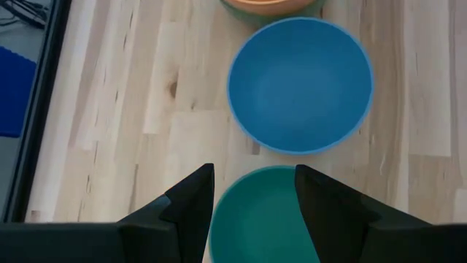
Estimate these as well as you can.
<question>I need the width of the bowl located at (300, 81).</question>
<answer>0.148 m</answer>
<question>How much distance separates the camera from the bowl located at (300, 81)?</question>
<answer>0.306 m</answer>
